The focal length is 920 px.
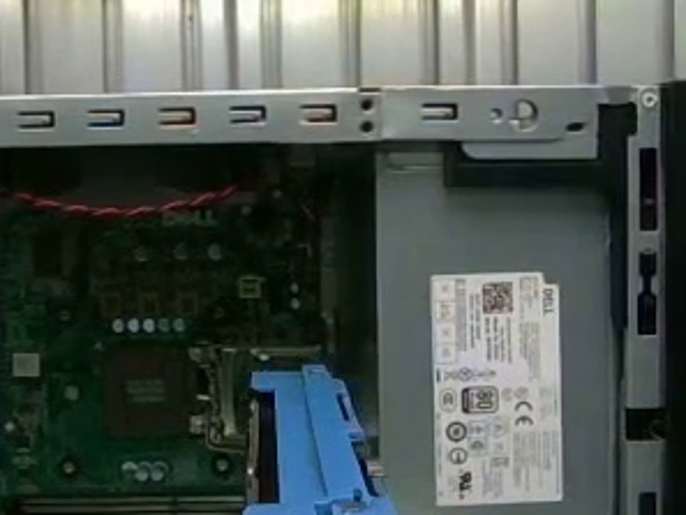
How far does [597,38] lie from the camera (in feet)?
1.54

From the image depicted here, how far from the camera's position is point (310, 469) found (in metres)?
0.18

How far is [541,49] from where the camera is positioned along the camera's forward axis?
1.533 ft

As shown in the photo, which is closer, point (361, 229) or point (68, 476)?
point (361, 229)

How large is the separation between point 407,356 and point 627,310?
7.2 centimetres

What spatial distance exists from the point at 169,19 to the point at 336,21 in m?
0.08

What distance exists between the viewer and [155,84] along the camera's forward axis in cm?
44.9

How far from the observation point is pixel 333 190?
0.44 m

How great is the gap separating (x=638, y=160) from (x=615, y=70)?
0.19m

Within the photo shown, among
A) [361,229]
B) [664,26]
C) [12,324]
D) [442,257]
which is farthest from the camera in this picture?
[664,26]

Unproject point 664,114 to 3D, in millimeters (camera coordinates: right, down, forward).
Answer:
(102, -46, 299)

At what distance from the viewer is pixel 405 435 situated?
0.31 metres

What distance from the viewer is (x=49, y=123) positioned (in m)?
0.28

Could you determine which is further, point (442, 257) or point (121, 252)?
point (121, 252)

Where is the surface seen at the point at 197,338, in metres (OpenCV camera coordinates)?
(-0.071, 0.039, 0.443)

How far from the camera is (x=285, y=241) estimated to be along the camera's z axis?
17.41 inches

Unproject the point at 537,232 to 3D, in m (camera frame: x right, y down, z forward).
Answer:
(0.064, -0.009, 0.310)

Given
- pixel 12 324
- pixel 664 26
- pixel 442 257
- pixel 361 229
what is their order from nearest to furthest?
pixel 442 257 → pixel 361 229 → pixel 12 324 → pixel 664 26

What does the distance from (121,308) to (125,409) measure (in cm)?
5.1

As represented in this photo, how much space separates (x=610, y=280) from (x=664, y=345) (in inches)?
1.03

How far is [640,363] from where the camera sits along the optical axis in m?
0.31

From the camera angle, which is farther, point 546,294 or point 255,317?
point 255,317

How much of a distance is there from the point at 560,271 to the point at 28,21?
292mm
